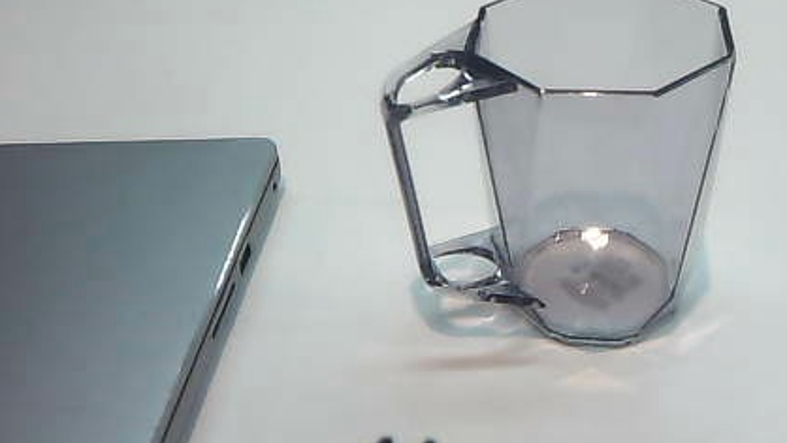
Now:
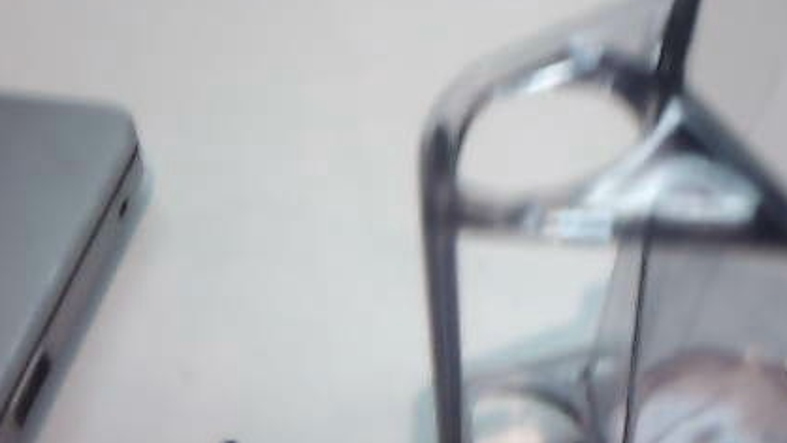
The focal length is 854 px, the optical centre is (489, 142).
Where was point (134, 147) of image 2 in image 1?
[276, 158]
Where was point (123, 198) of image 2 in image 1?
[274, 181]
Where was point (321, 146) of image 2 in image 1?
[377, 155]
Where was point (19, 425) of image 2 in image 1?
[241, 272]
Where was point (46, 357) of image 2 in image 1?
[248, 247]
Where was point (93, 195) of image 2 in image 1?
[261, 175]
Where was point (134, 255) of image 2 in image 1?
[282, 212]
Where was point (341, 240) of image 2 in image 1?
[393, 195]
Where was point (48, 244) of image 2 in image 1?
[243, 196]
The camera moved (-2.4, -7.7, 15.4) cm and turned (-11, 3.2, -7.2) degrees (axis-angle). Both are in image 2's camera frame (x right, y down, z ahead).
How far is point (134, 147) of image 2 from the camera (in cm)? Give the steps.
Same point in image 1: (276, 158)
Lens distortion: small
With the camera's turn undone = (276, 158) rotated by (11, -3.2, 7.2) degrees = (230, -39)
Disparity in y = -39 - 147 = -186 px
Pixels from centre = -39 - 142 = -181 px
Depth = (focal length * move down - pixels from centre * move ahead) / disparity = (854 * (-7.7) - (-181) * 15.4) / (-186) = (-6575.8 - (-2787.4)) / (-186) = -3788.4 / (-186) = 20.4 cm
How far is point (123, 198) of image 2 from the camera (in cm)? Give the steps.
Same point in image 1: (274, 181)
Lens distortion: small
With the camera's turn undone = (274, 181) rotated by (11, -3.2, 7.2) degrees = (227, -16)
Disparity in y = -16 - 198 = -214 px
Pixels from centre = -16 - 142 = -158 px
Depth = (focal length * move down - pixels from centre * move ahead) / disparity = (854 * (-7.7) - (-158) * 15.4) / (-214) = (-6575.8 - (-2433.2)) / (-214) = -4142.6 / (-214) = 19.4 cm
